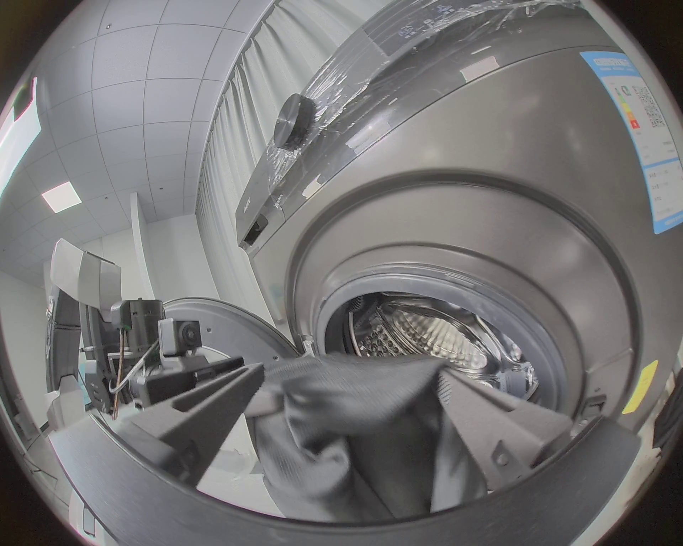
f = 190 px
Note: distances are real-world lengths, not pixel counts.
(1) Can you estimate how far point (258, 270) is from point (274, 212)?
Solution: Straight line: 166 mm.
(2) Can you estimate how far point (503, 309) is from point (392, 276)?
Solution: Straight line: 89 mm.
(3) Can you estimate how far point (274, 280) is from point (205, 205)?
Solution: Straight line: 3416 mm.
